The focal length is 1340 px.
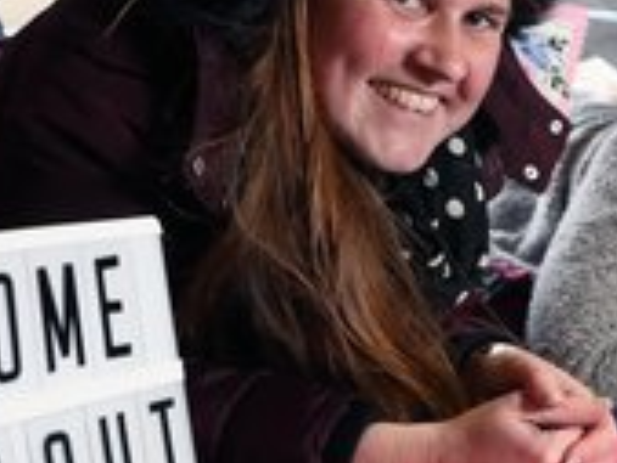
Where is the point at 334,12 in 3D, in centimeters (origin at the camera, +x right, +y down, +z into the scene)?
(3, -21, 128)

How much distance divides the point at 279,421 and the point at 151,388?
0.29m

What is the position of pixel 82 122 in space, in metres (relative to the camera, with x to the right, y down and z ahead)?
(-0.20, -0.10, 1.23)

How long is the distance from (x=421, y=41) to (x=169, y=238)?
0.99ft

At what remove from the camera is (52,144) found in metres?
1.23

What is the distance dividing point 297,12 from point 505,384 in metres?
0.40

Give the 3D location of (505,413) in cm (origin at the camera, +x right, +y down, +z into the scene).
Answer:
(17, 15, 111)

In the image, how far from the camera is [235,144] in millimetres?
1220

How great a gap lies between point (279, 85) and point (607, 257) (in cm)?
52

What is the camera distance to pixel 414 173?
4.63 feet

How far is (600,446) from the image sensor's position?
112 cm

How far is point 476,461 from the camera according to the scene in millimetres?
1113

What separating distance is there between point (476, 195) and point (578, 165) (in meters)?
0.41

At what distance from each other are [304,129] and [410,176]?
0.19 meters

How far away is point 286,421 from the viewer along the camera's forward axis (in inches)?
45.0

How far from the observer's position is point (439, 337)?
1320 millimetres

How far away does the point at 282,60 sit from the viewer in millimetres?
1256

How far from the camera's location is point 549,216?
1.87 metres
